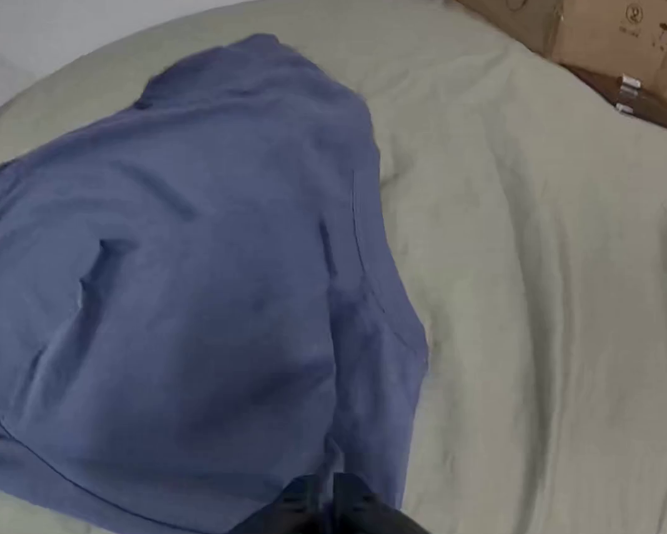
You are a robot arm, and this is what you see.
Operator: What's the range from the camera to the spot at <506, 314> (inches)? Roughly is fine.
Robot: about 7 in
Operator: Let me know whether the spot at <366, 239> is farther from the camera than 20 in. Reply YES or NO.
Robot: NO
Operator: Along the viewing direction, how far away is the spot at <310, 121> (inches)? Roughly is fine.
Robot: about 12 in
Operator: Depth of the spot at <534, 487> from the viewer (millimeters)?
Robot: about 129 mm
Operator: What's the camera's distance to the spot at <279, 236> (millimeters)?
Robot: about 222 mm
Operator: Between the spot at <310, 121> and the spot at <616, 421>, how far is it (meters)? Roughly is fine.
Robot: about 0.31 m
